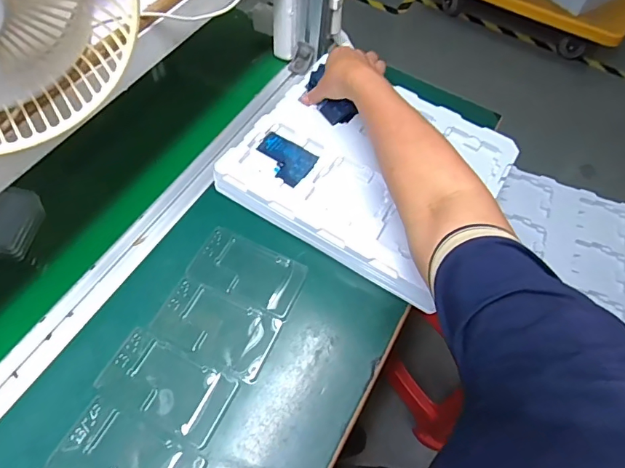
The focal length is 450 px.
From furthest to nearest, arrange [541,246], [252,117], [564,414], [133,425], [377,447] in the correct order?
[377,447] > [541,246] > [252,117] > [133,425] > [564,414]

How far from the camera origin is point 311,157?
59.2 cm

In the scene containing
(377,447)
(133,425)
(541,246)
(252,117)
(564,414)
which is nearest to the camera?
(564,414)

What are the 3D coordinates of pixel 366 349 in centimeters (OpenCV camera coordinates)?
(6.1, 13.1, 51.0)

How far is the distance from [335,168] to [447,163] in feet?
0.611

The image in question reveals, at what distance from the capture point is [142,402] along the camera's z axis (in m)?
0.449

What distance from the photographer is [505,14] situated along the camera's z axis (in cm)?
200.4

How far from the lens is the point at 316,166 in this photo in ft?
1.916

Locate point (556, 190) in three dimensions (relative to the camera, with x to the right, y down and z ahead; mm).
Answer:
(452, -81, 834)

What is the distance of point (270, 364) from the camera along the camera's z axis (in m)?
0.486

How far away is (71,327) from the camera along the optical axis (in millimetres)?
495

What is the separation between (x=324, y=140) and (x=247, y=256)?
0.190 meters

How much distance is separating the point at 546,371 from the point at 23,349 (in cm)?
49.3

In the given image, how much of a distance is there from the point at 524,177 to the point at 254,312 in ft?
2.031

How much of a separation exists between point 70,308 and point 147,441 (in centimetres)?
17.6

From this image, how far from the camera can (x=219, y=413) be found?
0.455m

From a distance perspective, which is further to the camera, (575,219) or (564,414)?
(575,219)

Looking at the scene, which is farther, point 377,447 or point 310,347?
point 377,447

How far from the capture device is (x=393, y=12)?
212.3 cm

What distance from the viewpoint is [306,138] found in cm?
60.6

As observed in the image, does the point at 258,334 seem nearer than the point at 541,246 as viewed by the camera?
Yes

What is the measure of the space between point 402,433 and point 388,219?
77.3 cm

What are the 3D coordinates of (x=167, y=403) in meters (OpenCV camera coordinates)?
(-0.145, 0.170, 0.453)
